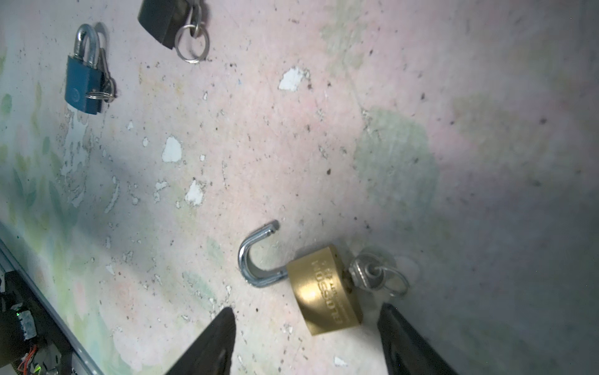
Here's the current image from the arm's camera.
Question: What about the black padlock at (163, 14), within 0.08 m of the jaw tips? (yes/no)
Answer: No.

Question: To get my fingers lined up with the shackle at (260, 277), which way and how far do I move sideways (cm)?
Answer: Left: 2.5 cm.

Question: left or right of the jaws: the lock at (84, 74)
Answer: Left.

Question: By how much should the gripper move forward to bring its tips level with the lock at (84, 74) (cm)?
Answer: 13.2 cm.

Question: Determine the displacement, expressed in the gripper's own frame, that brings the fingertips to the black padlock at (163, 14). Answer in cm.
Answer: Left: 8.3 cm, then up: 12.1 cm, then forward: 9.8 cm.

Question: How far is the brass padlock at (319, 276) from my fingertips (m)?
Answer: 0.018 m.

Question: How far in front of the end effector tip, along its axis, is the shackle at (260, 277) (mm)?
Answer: 31 mm.

